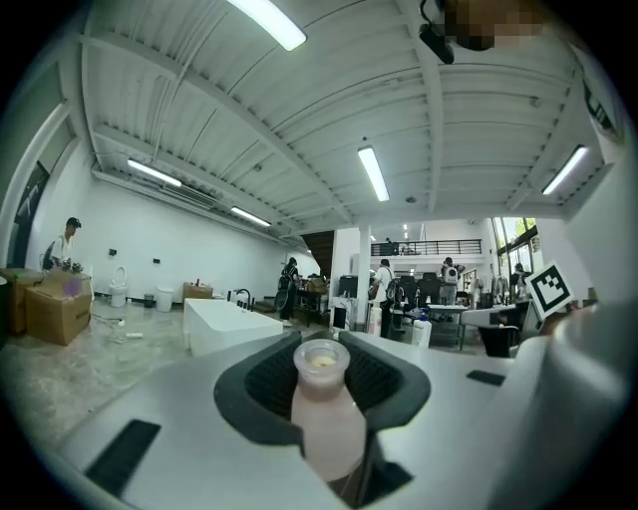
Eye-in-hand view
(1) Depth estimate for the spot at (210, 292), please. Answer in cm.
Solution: 326.2
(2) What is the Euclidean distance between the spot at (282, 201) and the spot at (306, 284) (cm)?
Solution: 246.9
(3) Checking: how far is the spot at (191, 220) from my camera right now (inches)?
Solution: 133.7
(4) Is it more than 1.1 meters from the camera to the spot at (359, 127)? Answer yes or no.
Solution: yes
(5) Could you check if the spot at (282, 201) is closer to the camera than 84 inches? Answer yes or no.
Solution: no
